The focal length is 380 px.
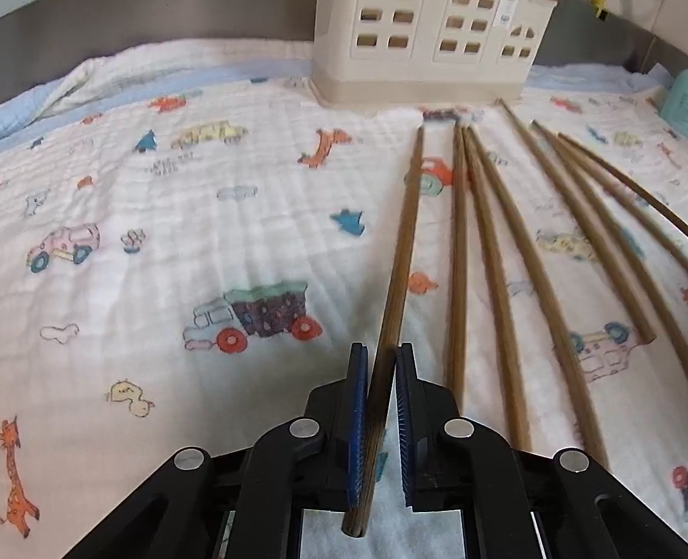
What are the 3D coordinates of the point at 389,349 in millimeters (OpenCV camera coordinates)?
(16, 25, 133)

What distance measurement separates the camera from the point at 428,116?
0.25 m

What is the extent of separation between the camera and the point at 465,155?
0.720ft

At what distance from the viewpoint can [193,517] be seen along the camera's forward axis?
55 millimetres

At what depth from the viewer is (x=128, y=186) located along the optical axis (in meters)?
0.19

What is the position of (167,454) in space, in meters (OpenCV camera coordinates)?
(-0.062, 0.060, 0.109)

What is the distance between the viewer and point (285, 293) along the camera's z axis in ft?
0.50

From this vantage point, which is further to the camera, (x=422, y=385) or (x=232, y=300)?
(x=232, y=300)

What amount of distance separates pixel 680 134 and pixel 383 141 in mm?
484

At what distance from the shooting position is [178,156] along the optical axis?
0.667 feet

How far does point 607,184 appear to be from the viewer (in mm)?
221

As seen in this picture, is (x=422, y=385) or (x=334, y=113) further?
(x=334, y=113)

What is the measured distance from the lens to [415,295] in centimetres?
15.6

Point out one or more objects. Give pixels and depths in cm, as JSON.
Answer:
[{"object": "printed cloth", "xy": [135, 207], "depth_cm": 17.6}]

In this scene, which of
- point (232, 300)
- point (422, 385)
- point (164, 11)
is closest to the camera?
point (422, 385)

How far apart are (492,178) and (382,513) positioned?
188 millimetres

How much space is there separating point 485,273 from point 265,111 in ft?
0.60

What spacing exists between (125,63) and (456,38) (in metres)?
0.28
